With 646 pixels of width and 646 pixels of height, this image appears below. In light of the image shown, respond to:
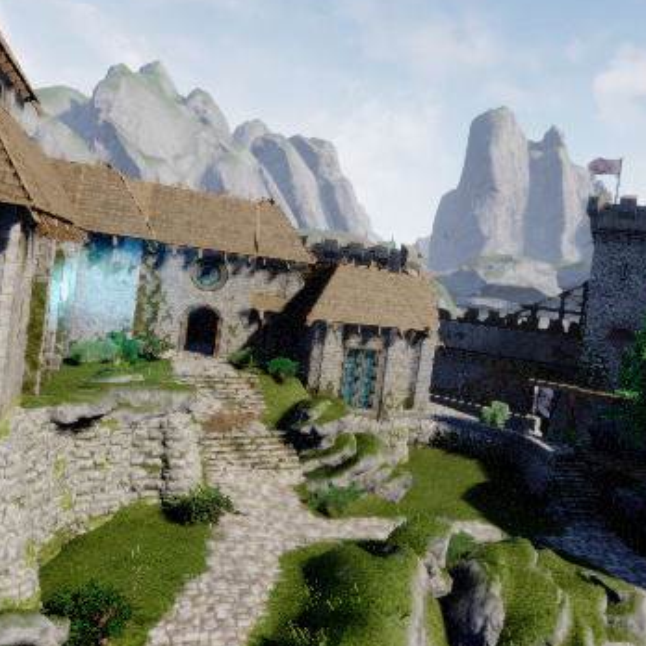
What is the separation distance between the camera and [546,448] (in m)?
31.0

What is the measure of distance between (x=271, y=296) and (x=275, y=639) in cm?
2147

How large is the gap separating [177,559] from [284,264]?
18.9 meters

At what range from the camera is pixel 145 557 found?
19.2 meters

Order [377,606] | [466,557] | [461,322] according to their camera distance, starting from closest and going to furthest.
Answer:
[377,606] → [466,557] → [461,322]

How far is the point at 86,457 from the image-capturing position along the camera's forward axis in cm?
2086

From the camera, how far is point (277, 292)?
35.1 m

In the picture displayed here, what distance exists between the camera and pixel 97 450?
21171 mm

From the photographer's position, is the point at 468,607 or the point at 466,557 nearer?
the point at 468,607

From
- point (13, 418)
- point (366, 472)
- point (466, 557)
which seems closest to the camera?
point (13, 418)

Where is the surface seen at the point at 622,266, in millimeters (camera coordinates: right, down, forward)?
(26608, -5051, 49403)

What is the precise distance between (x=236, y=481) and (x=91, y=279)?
1201 centimetres

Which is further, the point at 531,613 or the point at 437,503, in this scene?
the point at 437,503

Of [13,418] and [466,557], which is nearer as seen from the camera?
[13,418]

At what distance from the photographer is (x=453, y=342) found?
5814 cm

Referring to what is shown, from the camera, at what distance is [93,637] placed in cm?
1488

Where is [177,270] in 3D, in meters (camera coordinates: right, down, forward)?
(-7.62, -2.94, 33.24)

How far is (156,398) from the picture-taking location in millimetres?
23011

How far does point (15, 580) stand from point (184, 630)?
13.6ft

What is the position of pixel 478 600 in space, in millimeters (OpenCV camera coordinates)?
(4927, 8632, 18417)

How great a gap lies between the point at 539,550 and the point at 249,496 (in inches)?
474

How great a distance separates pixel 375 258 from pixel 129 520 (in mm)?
40643

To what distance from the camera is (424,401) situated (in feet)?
126
